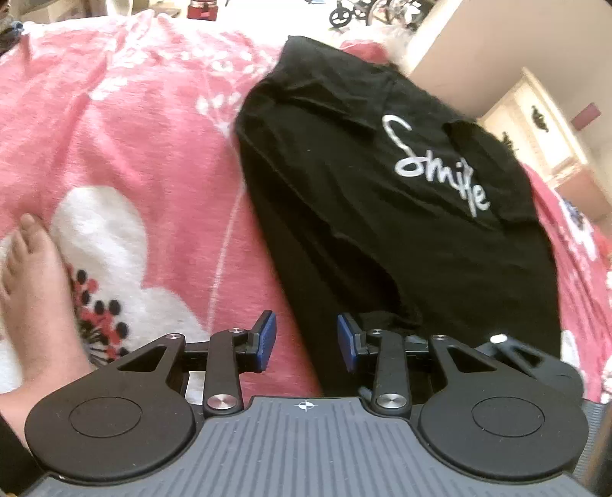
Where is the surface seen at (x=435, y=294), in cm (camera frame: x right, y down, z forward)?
(11.4, 3.7, 23.5)

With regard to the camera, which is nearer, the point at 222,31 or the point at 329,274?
the point at 329,274

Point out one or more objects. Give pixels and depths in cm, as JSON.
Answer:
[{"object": "white dresser", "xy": [536, 126], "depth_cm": 72.0}]

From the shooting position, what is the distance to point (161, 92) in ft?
0.71

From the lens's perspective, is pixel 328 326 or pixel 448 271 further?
pixel 448 271

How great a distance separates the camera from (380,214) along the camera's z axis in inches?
9.58

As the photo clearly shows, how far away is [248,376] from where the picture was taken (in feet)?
0.58

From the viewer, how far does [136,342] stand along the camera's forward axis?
164 millimetres

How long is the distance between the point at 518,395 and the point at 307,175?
0.695ft

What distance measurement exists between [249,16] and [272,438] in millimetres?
1828

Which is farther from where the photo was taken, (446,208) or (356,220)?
(446,208)

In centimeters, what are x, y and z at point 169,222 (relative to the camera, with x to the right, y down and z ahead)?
(-9.8, -2.1, 18.9)

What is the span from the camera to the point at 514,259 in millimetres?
285

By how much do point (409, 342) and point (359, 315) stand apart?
11.2 cm

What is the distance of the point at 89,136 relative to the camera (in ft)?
0.60

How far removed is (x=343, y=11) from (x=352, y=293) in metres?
1.84

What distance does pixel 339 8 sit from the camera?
4.124 feet

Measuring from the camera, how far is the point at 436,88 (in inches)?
44.81
